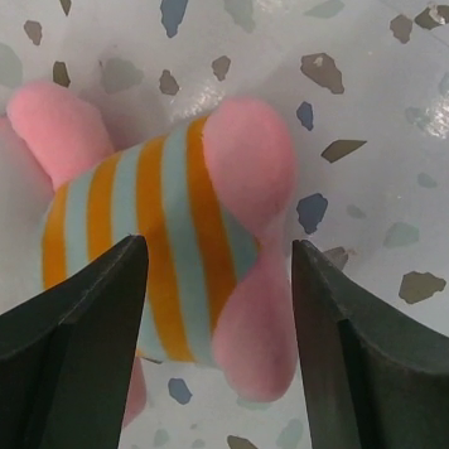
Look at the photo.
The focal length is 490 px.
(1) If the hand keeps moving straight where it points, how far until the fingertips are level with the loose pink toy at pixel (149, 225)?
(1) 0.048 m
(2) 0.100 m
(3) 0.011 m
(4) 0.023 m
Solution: (3) 0.011 m
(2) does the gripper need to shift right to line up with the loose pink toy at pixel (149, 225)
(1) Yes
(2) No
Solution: (2) No
